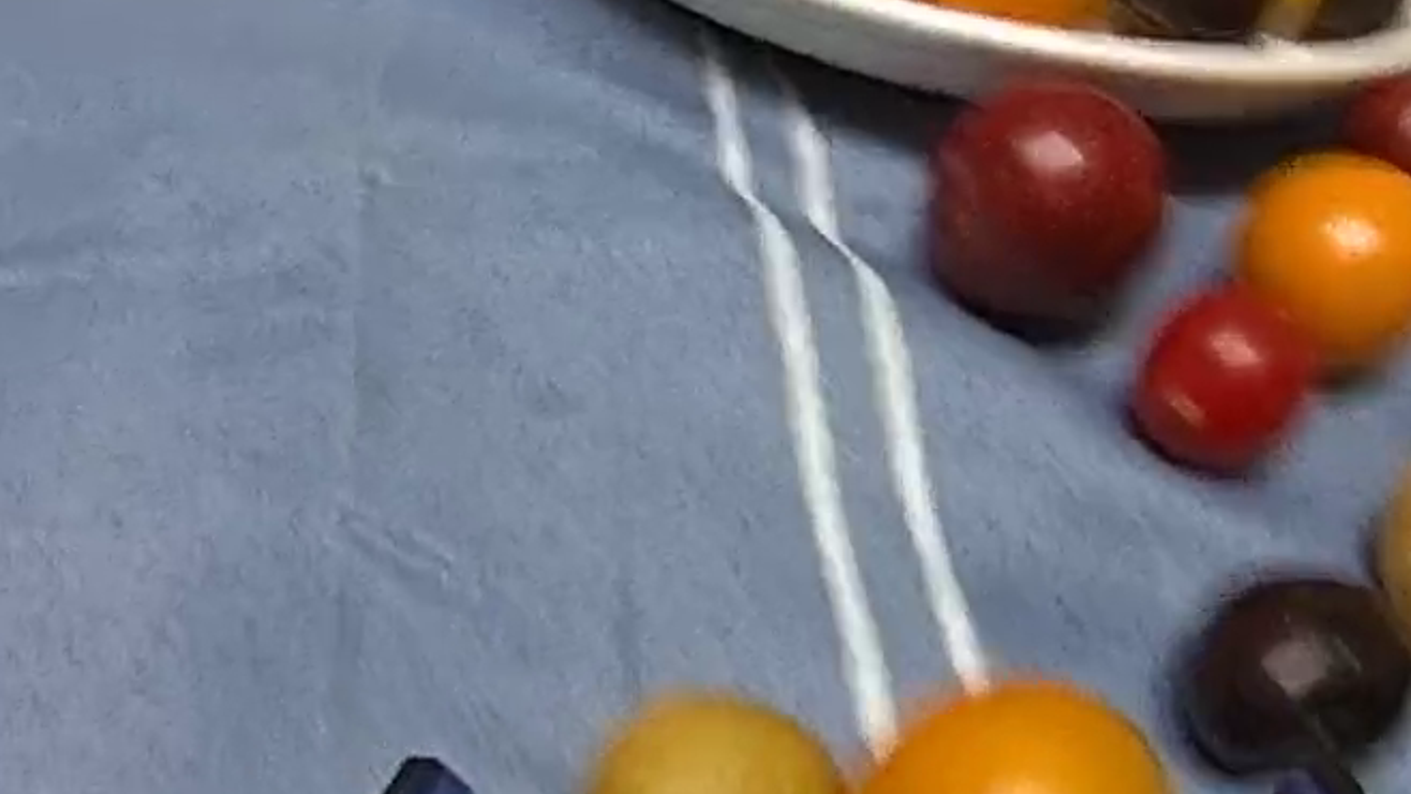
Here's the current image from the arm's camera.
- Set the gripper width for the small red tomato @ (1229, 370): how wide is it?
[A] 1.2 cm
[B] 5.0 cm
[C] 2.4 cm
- C
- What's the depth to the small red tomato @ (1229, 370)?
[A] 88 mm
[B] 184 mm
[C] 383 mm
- B
